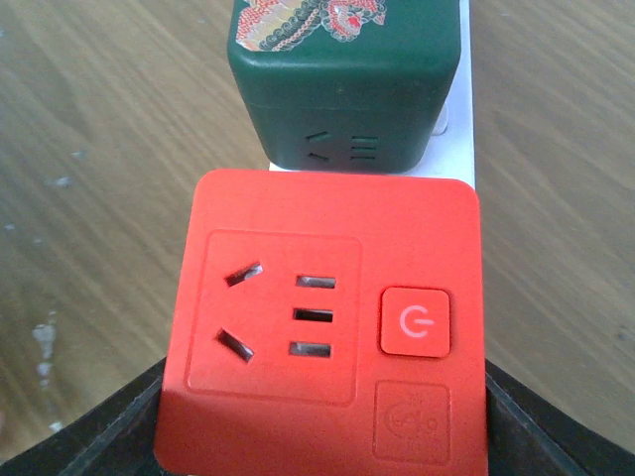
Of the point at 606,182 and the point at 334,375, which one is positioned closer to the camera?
the point at 334,375

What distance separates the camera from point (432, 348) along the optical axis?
2.63 inches

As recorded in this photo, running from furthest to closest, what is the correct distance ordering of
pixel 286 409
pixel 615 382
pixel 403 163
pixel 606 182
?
pixel 606 182, pixel 615 382, pixel 403 163, pixel 286 409

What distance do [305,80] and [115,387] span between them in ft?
0.456

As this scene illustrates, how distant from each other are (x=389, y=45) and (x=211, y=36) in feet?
0.489

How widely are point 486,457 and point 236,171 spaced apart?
70mm

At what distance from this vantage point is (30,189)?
0.176m

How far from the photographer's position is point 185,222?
17.2 centimetres

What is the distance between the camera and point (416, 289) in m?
0.070

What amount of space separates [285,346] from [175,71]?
173mm

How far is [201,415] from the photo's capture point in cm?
6.8

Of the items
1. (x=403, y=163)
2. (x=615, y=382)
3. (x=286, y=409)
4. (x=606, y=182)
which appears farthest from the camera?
(x=606, y=182)

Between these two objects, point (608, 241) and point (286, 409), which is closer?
point (286, 409)

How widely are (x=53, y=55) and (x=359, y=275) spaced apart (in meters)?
0.214

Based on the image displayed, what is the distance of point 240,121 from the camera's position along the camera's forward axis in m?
0.185

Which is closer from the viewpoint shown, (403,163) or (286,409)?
(286,409)

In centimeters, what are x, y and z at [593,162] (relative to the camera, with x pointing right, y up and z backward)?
(12.9, 3.6, -18.0)

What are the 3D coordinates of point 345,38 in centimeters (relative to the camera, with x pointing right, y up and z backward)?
(0.6, 4.4, -8.4)

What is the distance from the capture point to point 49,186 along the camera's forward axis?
0.176 metres

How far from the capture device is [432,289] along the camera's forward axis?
0.231 feet

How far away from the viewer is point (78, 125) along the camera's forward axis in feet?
0.606

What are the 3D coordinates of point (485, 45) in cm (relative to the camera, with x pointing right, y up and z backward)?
(8.5, 10.0, -19.7)
